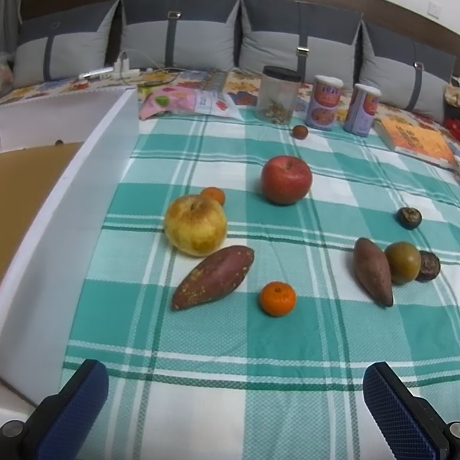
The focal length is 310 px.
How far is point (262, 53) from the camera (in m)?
1.14
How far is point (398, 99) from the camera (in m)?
1.20
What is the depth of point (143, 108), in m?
0.56
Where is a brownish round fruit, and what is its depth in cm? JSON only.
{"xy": [403, 258], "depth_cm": 31.0}
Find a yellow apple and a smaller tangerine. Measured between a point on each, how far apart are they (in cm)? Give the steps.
Yellow apple: at (194, 219), depth: about 29.9 cm
Smaller tangerine: at (278, 296), depth: about 27.8 cm
Offset across the image: about 10.8 cm
Depth offset = 29.9 - 27.8 = 2.1 cm
Distance = sqrt(offset across the image^2 + depth offset^2) = sqrt(10.8^2 + 2.1^2) = 11.0 cm
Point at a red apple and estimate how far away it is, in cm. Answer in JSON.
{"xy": [286, 178], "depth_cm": 37.2}
